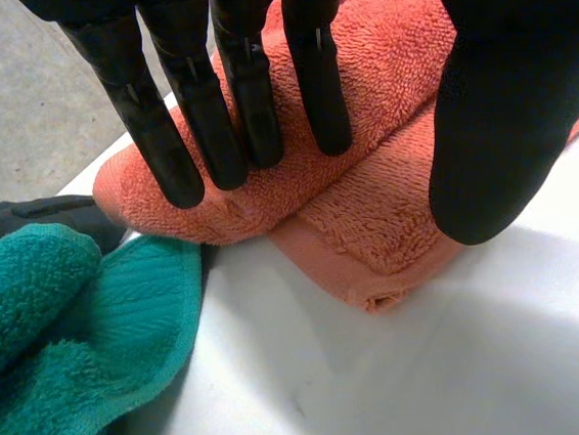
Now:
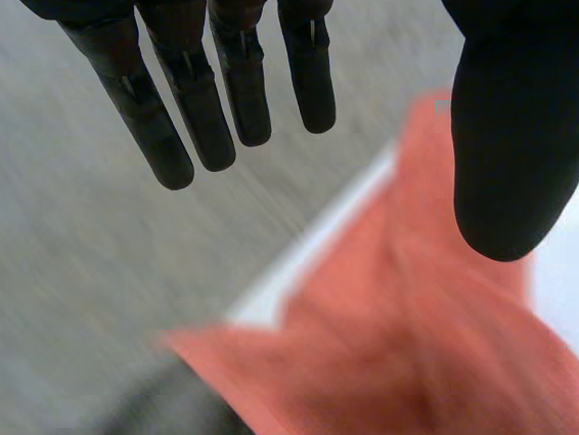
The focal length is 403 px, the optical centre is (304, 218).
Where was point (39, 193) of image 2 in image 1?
out of view
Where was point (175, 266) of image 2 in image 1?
out of view
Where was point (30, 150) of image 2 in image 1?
out of view
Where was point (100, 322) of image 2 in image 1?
out of view
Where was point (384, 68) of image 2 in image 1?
out of view
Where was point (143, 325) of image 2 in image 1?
out of view
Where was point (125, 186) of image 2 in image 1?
out of view
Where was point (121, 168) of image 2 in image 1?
out of view
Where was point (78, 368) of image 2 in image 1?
out of view
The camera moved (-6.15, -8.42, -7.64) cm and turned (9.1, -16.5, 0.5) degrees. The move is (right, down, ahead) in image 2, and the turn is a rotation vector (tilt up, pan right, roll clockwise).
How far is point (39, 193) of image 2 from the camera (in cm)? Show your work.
In image 1: out of view, so can't triangulate
Estimated depth ≈ 54.9 cm
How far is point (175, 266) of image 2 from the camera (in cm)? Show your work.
In image 1: out of view, so can't triangulate
Estimated depth ≈ 61.9 cm
